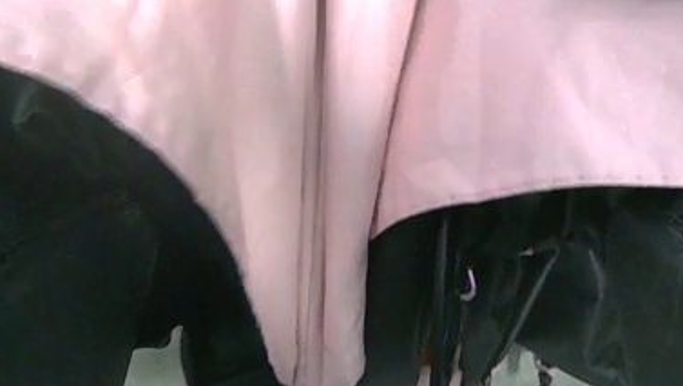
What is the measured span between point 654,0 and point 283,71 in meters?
0.06

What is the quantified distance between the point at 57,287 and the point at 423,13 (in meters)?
0.07

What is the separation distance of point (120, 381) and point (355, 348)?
41mm

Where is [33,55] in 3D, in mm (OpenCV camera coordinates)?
(-38, -17, 100)

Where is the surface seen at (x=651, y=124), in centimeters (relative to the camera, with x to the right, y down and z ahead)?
(4.4, -1.0, 10.6)

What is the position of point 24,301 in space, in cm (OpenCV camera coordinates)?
(-4.0, 1.3, 10.4)

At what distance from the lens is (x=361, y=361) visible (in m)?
0.14

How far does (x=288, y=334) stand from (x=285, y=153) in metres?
0.03

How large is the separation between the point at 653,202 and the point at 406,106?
1.81 inches

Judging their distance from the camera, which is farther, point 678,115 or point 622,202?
point 622,202

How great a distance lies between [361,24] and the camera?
126 millimetres

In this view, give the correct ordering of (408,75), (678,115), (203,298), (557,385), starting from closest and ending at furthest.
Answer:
1. (678,115)
2. (408,75)
3. (203,298)
4. (557,385)

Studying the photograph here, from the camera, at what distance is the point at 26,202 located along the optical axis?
5.43 inches

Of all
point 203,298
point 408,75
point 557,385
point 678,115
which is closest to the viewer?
point 678,115

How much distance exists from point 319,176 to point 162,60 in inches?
1.29

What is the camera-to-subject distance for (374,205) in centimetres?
13.1

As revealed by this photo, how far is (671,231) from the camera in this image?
12.2 cm

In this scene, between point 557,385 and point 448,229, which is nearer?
point 448,229

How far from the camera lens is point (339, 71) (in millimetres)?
127

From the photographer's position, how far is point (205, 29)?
4.59 inches

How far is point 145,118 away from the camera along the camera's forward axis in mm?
108

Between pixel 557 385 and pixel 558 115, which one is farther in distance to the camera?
pixel 557 385

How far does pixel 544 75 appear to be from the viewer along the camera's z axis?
112 mm
